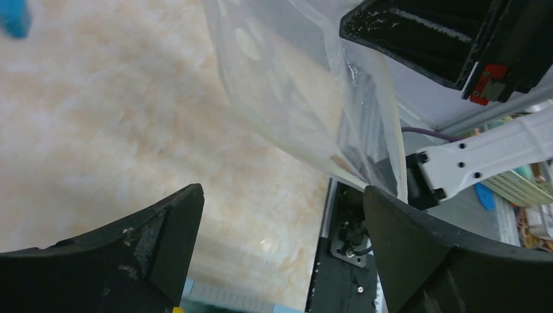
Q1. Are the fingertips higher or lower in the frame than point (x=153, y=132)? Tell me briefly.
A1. In the frame, the fingertips appear lower than point (x=153, y=132).

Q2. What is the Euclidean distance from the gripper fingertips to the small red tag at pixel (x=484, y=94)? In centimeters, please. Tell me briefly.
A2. About 10.2 centimetres from the small red tag at pixel (x=484, y=94).

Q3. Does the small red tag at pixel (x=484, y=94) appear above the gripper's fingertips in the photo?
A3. Yes.

